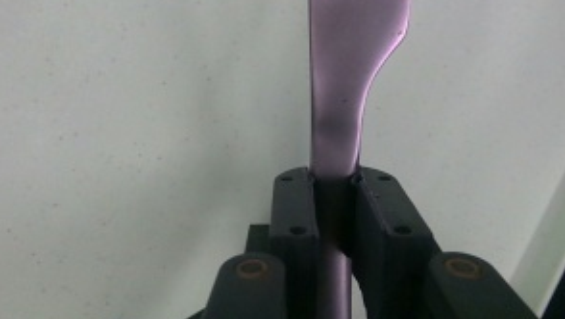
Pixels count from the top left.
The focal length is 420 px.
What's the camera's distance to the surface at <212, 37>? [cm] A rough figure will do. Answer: 13 cm
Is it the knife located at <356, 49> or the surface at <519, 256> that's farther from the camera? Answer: The surface at <519, 256>
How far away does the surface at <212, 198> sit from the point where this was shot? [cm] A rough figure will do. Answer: 13 cm
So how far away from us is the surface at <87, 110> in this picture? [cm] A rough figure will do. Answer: 12 cm
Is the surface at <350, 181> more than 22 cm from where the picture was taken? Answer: No
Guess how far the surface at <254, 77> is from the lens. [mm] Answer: 134 mm
